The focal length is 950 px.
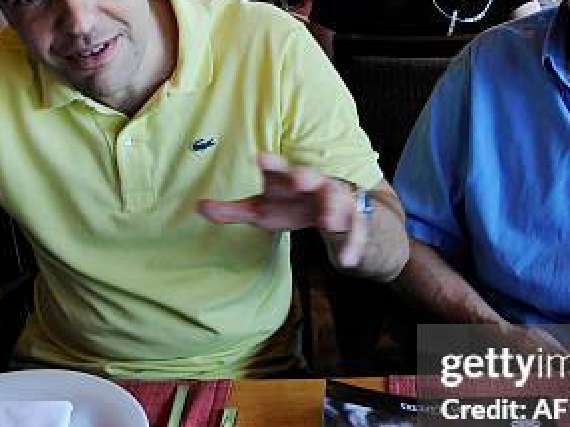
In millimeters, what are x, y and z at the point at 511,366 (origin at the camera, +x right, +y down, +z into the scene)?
(317, 214, 1315)

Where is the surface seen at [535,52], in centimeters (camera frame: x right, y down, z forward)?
(45, -29, 168)

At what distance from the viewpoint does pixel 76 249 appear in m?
1.56

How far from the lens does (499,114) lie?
168 centimetres

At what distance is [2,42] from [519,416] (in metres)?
1.02

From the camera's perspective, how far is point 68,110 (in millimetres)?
1514

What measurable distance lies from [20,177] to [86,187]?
4.2 inches

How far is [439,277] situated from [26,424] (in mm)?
846

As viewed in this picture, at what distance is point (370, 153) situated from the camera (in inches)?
62.8

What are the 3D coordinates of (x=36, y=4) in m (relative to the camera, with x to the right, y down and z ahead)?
(-0.37, -0.31, 1.43)

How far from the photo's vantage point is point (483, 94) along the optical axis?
1688mm

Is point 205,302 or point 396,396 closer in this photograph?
point 396,396

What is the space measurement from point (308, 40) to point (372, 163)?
0.76ft

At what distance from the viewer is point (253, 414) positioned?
3.89 ft

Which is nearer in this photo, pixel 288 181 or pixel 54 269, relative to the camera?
pixel 288 181

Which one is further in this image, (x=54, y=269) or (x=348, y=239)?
(x=54, y=269)

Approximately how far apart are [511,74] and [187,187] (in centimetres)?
62

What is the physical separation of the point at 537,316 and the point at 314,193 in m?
0.64

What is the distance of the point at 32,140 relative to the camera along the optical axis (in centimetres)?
152

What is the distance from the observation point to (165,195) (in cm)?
153

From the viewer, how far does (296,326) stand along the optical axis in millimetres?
1787
